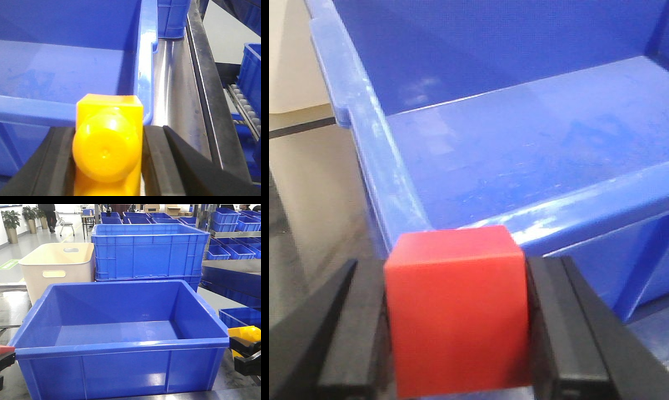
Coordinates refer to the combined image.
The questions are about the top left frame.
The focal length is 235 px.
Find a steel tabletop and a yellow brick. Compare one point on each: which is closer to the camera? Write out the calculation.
Steel tabletop: pixel (180, 94), depth: about 44.5 cm
Yellow brick: pixel (108, 150), depth: about 9.1 cm
Depths: 9.1 < 44.5
Closer to the camera: yellow brick
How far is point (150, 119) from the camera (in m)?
0.19
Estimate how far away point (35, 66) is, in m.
0.49
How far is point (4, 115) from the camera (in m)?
0.20
